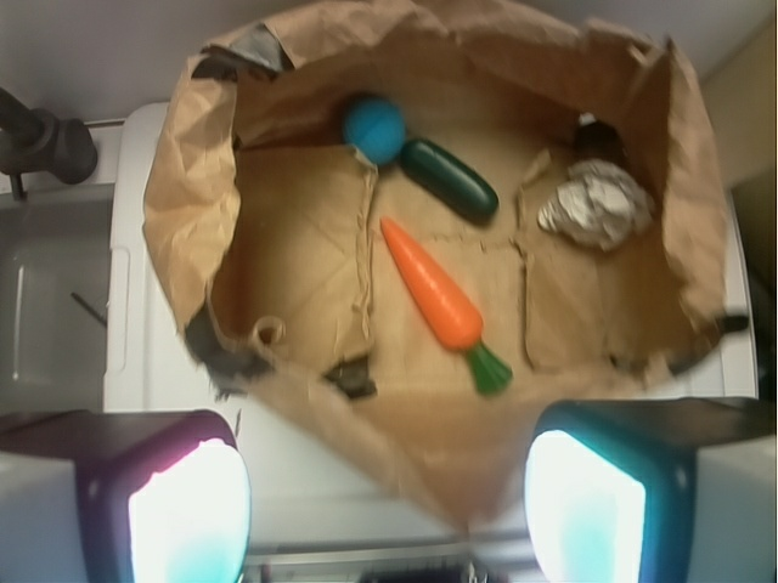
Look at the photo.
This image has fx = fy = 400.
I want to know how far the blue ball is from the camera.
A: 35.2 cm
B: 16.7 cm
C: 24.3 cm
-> C
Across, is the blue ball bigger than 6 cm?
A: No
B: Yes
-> A
